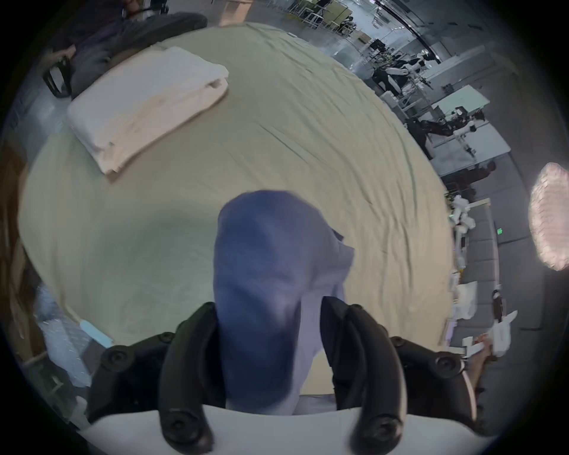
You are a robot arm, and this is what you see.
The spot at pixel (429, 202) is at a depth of 60.9 cm.
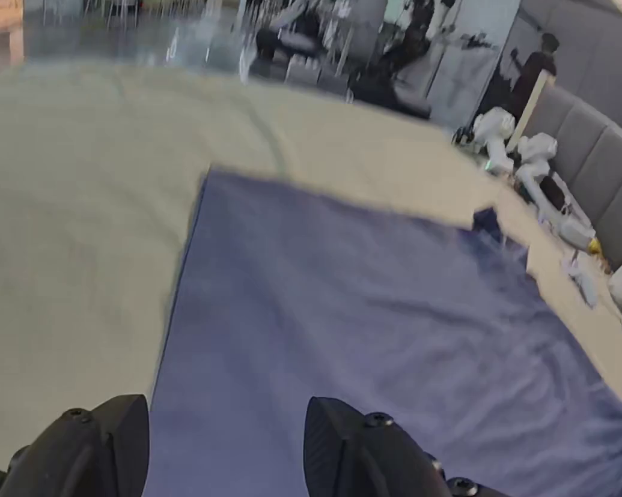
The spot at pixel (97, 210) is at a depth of 31.3 cm.
